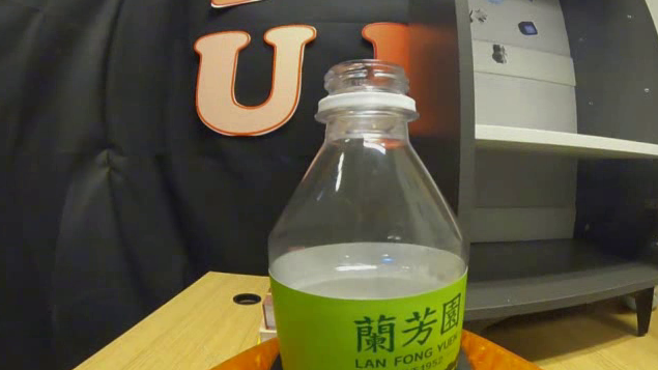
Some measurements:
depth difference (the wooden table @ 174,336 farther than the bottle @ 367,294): 14.4 inches
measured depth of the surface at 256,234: 32.0 inches
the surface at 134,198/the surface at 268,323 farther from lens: the surface at 134,198
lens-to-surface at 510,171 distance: 21.2 inches
